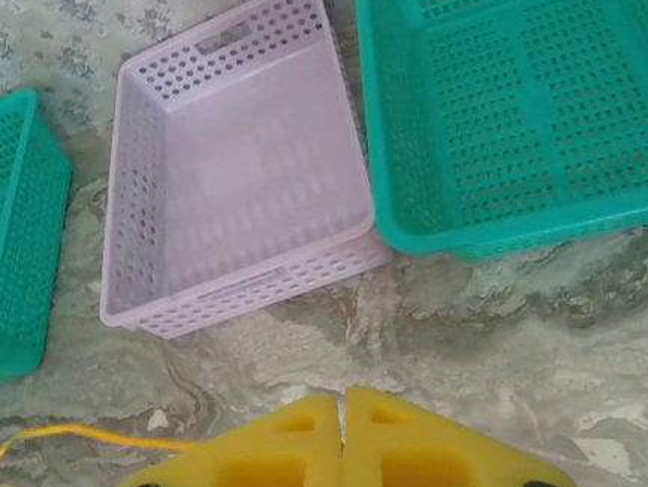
Input: Figure out whether point 382,298 or point 303,23 is nearer the camera. Reply in plain English.
Output: Looks like point 382,298.
Input: Figure out whether point 294,379 or point 539,343 is nearer the camera. Reply in plain English.
Output: Looks like point 539,343.
Input: Figure out whether point 484,159 or point 199,17 is nearer the camera. Reply in plain English.
Output: Looks like point 484,159.
Input: Point 36,32 — depth? [inches] Reply in plain English.
Output: Approximately 25.5 inches.
